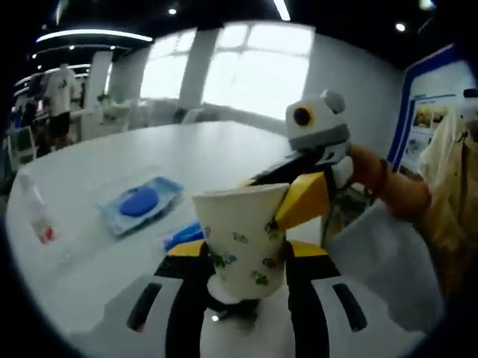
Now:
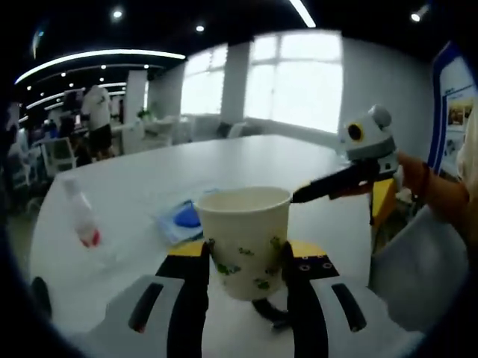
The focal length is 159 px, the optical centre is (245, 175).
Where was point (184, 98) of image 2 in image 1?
[144, 81]
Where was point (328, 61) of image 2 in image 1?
[296, 54]
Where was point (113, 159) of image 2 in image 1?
[69, 148]
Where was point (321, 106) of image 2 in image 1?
[281, 96]
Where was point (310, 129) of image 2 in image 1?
[267, 118]
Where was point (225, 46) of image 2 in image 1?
[193, 31]
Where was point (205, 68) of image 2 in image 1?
[170, 52]
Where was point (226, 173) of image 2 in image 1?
[175, 160]
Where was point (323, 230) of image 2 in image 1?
hidden
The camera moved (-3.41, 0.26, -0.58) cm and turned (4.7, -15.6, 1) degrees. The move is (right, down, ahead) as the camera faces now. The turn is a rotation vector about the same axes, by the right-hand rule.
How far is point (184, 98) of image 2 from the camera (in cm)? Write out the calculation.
In image 1: (144, 81)
Lens distortion: too large to triangulate
Estimated depth: about 390.1 cm
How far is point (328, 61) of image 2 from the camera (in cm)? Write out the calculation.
In image 1: (296, 54)
Lens distortion: too large to triangulate
Estimated depth: about 168.3 cm
